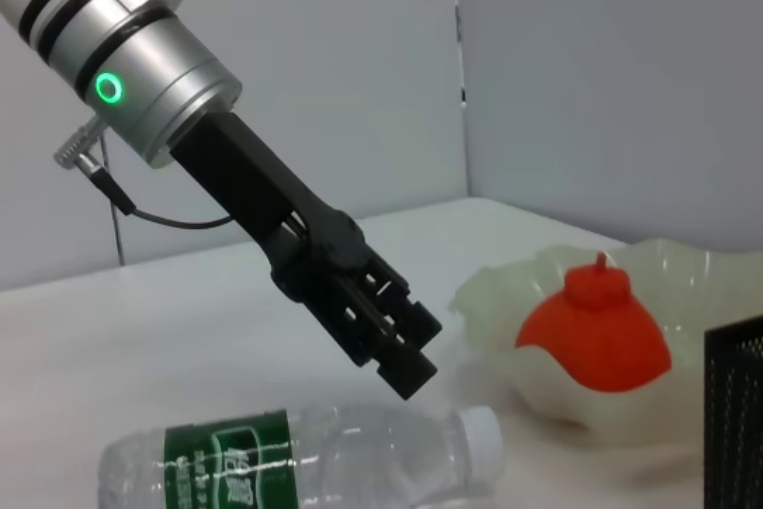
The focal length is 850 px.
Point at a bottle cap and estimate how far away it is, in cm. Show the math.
Position in the image: (482, 430)
Edge pixels: (476, 408), (491, 482)
Size in the image = √((491 - 476)² + (482 - 408)²) = 76 px
Actual size ≈ 3.8 cm
Depth = focal length × actual size / size in the image = 850 × 3.8 / 76 = 42.5 cm
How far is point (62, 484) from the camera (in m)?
0.452
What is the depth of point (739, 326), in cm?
31.7
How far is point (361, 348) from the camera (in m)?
0.381
